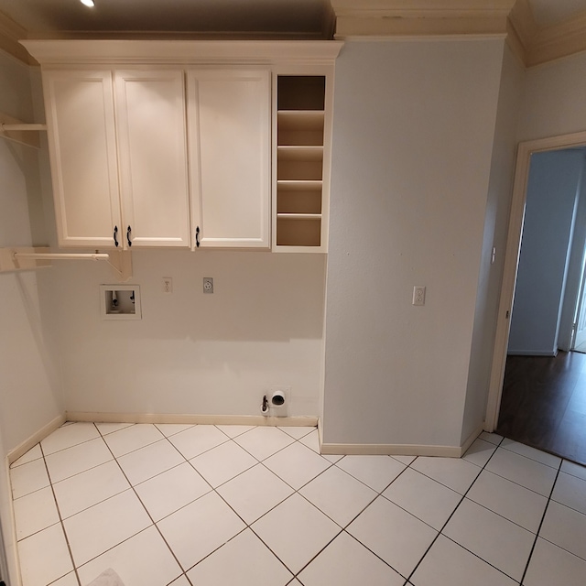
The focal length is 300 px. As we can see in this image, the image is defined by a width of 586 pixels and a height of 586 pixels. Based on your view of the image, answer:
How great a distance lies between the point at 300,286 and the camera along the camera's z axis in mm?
2244

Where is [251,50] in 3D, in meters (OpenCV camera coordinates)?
(-0.24, -1.37, 1.72)

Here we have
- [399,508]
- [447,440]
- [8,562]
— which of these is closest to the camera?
[8,562]

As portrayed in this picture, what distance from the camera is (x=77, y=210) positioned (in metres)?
1.87

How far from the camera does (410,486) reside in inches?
72.1

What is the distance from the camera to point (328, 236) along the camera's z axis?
1.89 metres

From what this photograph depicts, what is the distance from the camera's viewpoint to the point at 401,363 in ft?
6.57

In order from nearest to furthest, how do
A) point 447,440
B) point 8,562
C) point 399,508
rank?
point 8,562, point 399,508, point 447,440

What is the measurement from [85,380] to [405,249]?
2.55m

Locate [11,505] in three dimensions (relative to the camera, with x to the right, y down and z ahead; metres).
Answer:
(-1.52, 1.15, 1.63)

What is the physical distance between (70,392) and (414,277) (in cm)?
269

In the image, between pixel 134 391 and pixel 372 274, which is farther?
pixel 134 391

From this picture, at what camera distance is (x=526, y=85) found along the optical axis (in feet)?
6.72

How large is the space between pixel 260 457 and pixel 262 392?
47cm

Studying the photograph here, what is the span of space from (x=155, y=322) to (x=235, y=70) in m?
1.76

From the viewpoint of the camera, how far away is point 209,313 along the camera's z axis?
7.50 ft

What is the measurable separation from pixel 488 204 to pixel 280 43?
1534 millimetres

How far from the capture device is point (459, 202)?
183 cm

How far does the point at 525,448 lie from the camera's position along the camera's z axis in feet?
7.20

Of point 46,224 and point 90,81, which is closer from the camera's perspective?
point 90,81

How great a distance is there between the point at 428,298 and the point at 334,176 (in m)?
0.96

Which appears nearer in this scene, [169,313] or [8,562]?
[8,562]

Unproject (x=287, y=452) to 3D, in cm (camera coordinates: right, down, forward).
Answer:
(-4, 111, 211)
